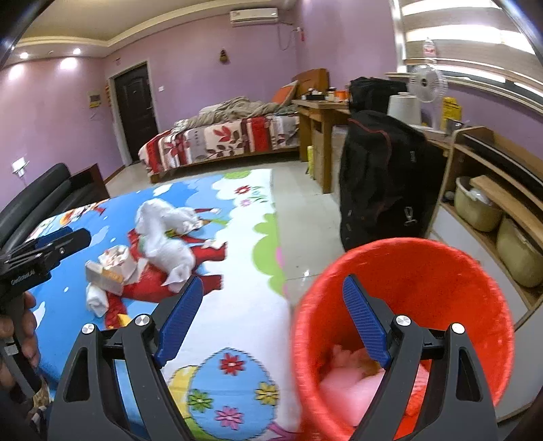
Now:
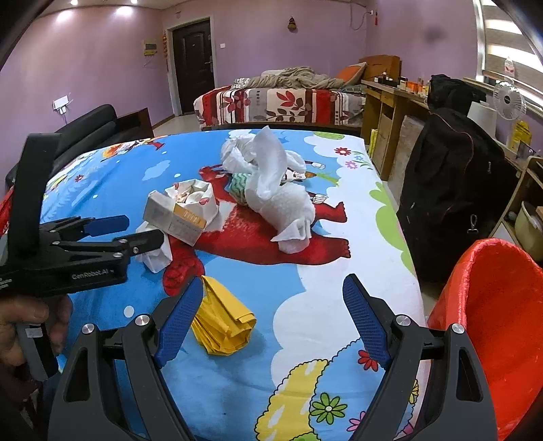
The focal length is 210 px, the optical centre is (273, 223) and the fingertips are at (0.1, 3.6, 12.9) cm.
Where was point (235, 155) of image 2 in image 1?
[142, 221]
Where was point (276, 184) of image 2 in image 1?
[161, 242]
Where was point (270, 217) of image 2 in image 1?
[162, 268]
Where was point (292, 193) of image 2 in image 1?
[169, 248]
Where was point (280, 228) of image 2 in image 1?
[168, 275]
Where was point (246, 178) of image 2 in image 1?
[145, 240]
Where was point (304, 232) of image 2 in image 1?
[184, 275]
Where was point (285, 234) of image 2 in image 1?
[169, 279]
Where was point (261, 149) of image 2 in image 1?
[145, 220]
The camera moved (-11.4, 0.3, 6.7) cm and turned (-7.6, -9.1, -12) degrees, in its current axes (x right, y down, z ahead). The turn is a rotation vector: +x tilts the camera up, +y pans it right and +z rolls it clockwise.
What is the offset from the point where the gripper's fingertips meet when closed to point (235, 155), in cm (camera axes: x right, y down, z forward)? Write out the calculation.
Same point in image 1: (142, 221)
Lens distortion: too large to triangulate
Estimated depth ≈ 27.5 cm
Right of the camera ≈ -5.2 cm
Down from the camera ≈ -9.4 cm
From the fingertips = (right, down, depth) - fingertips = (-5.2, -9.4, 27.5) - (0.1, 3.6, 12.9) = (-5.3, -13.0, 14.6) cm
If I closed now, would that point be between the fingertips? no
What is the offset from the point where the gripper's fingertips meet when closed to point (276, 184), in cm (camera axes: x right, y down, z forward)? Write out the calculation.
Same point in image 1: (161, 242)
Lens distortion: too large to triangulate
Estimated depth ≈ 20.3 cm
Right of the camera = (x - centre x) * depth / focal length = (276 - 273) * 20.3 / 210 = 0.3 cm
Down from the camera = (y - centre y) * depth / focal length = (184 - 223) * 20.3 / 210 = -3.8 cm
From the fingertips = (right, down, depth) - fingertips = (0.3, -3.8, 20.3) - (0.1, 3.6, 12.9) = (0.2, -7.4, 7.4) cm
If I closed now, would that point be between the fingertips? no
